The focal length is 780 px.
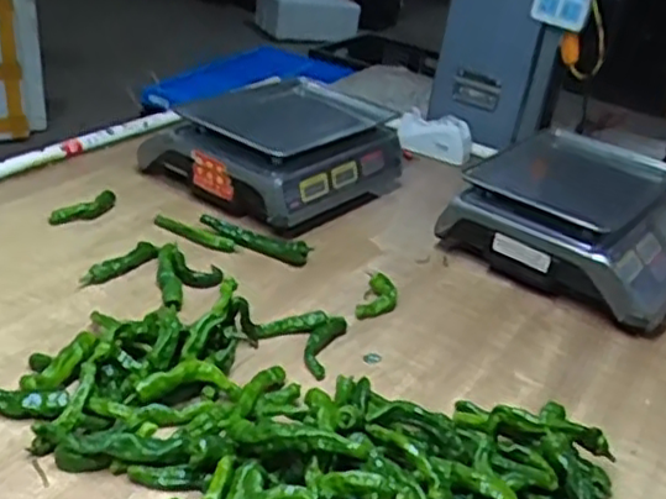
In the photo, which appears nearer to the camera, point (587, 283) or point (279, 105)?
point (587, 283)

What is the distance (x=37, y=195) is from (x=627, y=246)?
90.9 centimetres

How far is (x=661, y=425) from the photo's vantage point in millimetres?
932

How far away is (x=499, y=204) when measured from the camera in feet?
3.840

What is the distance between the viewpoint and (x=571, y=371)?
1016mm

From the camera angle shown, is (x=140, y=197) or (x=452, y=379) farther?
(x=140, y=197)

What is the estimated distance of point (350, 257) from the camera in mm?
1173

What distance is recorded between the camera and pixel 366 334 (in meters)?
1.024

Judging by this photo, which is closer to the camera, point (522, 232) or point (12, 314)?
point (12, 314)

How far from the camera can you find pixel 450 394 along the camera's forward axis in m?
0.937

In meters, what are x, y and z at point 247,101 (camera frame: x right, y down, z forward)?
(-0.166, -0.287, 1.523)

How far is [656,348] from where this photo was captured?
1.048 meters

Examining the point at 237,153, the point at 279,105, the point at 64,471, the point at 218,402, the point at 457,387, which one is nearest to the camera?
the point at 64,471

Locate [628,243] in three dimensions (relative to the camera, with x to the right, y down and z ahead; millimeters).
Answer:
(424, -8, 1133)

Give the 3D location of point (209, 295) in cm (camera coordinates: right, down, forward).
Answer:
(-15.9, 6.0, 100.9)

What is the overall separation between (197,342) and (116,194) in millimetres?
482

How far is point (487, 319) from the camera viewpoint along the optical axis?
1.093 m

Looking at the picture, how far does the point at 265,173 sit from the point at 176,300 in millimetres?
288

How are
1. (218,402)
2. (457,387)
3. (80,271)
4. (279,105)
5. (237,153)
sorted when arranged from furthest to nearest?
(279,105), (237,153), (80,271), (457,387), (218,402)

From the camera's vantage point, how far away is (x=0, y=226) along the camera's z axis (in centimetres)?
115.2

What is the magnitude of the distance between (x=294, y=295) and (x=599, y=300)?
42.9 cm

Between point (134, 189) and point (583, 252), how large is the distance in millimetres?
715

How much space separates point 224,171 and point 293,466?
0.627 meters
